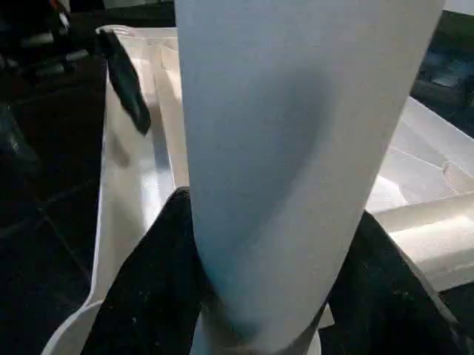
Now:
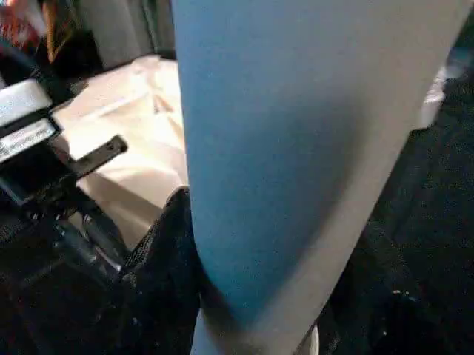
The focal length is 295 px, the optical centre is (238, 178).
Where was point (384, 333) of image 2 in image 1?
on the gripper
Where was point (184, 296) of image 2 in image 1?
on the gripper
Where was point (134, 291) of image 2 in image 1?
on the gripper
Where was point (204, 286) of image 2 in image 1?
on the gripper
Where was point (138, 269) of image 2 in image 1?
on the gripper
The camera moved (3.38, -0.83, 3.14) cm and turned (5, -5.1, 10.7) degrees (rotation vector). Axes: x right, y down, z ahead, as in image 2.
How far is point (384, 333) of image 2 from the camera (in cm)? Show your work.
Match in image 1: it moves with the camera, so can't triangulate
Estimated depth ≈ 6.4 cm
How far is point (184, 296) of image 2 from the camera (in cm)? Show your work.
Match in image 1: it moves with the camera, so can't triangulate
Estimated depth ≈ 7.3 cm
